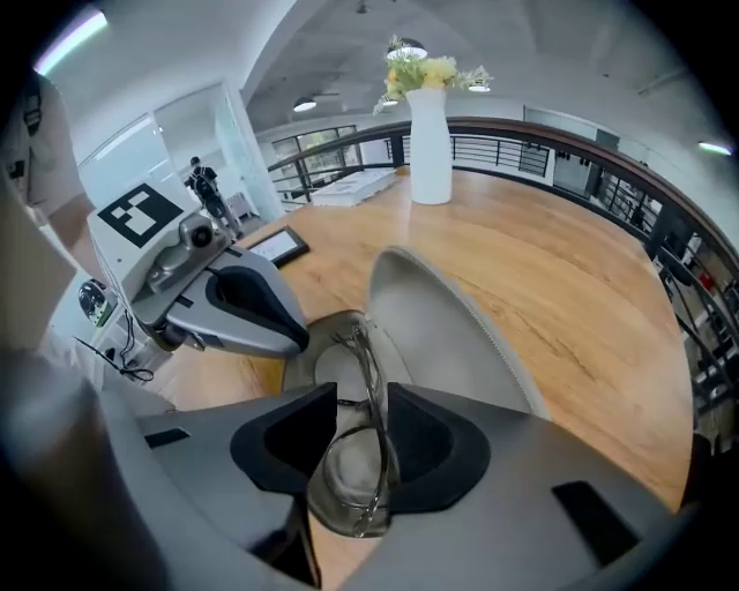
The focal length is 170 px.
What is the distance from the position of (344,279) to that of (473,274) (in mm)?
172

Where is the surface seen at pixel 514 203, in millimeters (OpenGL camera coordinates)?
(363, 227, -327)

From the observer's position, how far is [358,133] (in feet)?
2.896

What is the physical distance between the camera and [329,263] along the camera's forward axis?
0.880ft

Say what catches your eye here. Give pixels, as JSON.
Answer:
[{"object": "glasses case", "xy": [446, 329]}]

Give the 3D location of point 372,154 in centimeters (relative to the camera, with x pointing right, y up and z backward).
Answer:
(20.0, 574.1, -595.2)

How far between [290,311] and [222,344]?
0.061 metres

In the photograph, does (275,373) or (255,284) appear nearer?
(255,284)

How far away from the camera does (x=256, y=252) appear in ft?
1.098

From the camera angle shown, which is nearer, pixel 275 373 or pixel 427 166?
pixel 275 373

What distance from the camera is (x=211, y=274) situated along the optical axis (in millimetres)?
124

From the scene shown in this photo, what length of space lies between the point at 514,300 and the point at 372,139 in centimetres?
117.7

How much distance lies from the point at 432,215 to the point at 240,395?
1.371ft

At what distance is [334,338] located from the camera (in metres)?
0.167

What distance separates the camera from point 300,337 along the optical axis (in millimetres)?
134

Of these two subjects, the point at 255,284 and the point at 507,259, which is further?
the point at 507,259

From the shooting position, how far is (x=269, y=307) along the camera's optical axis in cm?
14.0

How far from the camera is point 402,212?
34.8 centimetres
